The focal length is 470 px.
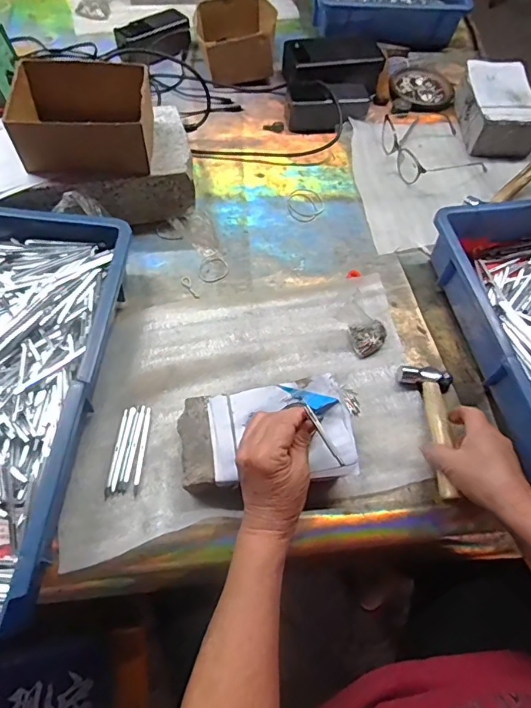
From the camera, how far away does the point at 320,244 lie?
0.638 m

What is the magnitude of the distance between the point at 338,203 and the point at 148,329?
0.340 meters

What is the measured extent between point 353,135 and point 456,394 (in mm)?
437

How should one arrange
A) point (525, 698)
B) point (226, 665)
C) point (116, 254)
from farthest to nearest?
point (116, 254) → point (226, 665) → point (525, 698)

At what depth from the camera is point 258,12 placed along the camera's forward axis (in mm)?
808

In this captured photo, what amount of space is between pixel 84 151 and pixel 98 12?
1.731 ft

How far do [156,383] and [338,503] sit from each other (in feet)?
0.753

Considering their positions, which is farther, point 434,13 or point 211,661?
point 434,13

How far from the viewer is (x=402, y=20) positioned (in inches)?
32.26

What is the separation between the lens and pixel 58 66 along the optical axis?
0.548m

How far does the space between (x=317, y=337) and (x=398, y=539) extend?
23.6 centimetres

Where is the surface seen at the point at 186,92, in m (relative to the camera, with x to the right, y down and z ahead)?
(-0.130, -0.431, 0.766)

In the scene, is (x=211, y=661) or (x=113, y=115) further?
(x=113, y=115)

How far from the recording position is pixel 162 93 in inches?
29.80

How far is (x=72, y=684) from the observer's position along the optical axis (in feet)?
1.926

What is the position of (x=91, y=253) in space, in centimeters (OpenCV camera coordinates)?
(-20.4, -11.8, 54.5)

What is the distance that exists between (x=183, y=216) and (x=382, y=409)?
357mm

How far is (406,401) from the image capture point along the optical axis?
20.79 inches

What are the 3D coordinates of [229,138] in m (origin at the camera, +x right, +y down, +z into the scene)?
(-0.056, -0.340, 0.733)

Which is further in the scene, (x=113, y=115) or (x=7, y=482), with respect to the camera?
(x=113, y=115)

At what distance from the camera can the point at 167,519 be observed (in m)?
0.435

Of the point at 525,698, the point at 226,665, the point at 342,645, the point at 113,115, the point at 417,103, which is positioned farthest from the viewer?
the point at 342,645

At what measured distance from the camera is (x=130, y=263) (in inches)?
23.76
